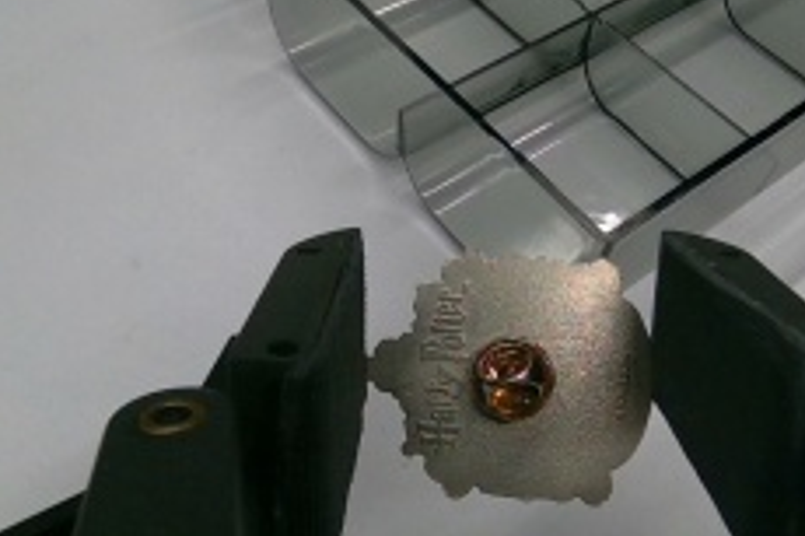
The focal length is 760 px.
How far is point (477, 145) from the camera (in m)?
0.15
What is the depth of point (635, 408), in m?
0.10
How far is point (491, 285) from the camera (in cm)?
10.3
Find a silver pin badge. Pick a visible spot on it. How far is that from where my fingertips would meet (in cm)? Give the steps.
Where the fingertips would meet: at (523, 338), depth: about 11.4 cm
Silver pin badge: at (512, 373), depth: about 10.1 cm
Ahead = object depth - fingertip depth = 10.1 - 11.4 = -1.3 cm
Right of the fingertips: about -0.2 cm
Down from the fingertips: about 0.4 cm
Total distance = sqrt(ahead^2 + right^2 + down^2) = sqrt((-1.3)^2 + (-0.2)^2 + 0.4^2) = 1.4 cm
